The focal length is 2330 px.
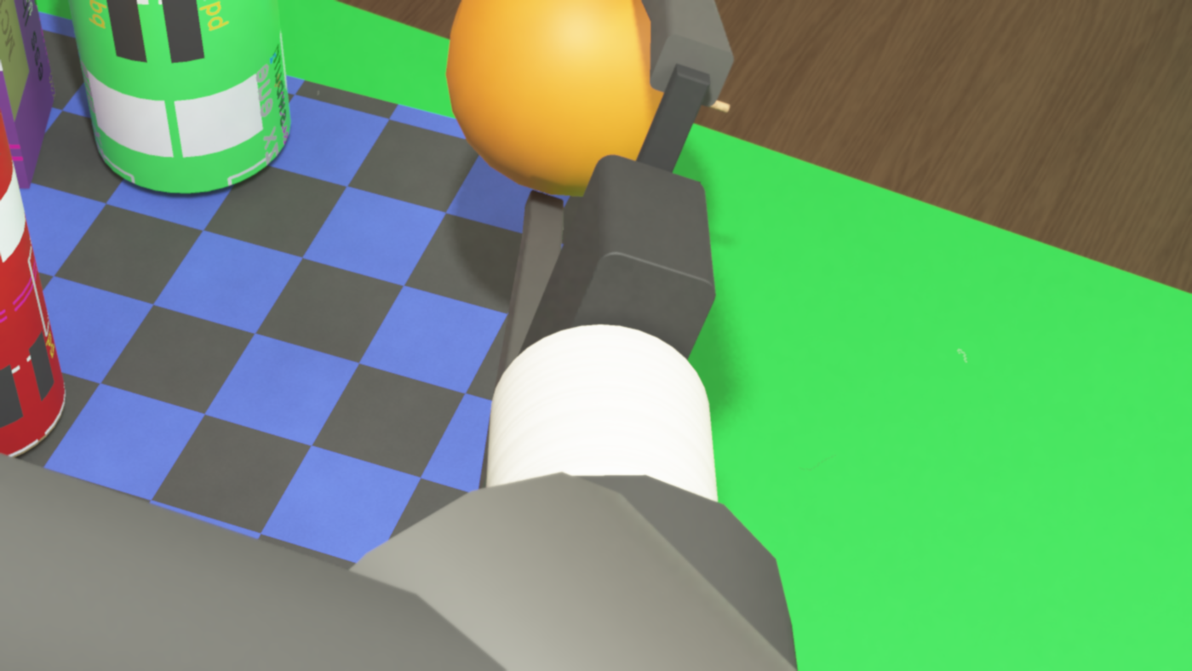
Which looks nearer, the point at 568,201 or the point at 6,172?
the point at 6,172

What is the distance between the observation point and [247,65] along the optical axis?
2.627 feet

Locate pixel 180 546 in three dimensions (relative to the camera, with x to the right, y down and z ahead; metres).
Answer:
(-0.064, 0.033, 0.361)

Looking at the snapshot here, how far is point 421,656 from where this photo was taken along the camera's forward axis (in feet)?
1.197

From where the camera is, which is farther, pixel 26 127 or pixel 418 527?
pixel 26 127

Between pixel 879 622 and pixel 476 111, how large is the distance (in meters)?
0.201

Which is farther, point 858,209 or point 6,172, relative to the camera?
point 858,209

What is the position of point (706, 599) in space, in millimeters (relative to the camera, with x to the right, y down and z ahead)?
(19, 45, 402)

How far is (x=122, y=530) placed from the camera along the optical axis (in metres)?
0.358

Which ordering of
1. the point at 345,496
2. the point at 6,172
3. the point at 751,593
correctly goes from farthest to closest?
the point at 345,496, the point at 6,172, the point at 751,593

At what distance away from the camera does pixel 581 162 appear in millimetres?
661

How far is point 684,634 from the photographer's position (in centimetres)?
38.4

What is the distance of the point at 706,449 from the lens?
494 mm

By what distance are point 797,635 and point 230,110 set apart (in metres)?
0.271

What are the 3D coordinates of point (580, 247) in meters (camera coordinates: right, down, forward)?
(-0.004, -0.020, 0.533)

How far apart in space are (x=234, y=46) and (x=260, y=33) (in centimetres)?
1.2

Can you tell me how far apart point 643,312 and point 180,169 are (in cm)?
35.0

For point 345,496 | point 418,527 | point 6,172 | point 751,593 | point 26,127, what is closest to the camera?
point 418,527

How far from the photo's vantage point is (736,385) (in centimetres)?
78.0

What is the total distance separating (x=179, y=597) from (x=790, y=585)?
394mm

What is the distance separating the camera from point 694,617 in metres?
0.388

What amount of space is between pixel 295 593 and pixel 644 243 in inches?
6.71

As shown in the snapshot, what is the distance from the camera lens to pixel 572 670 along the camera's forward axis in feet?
1.218
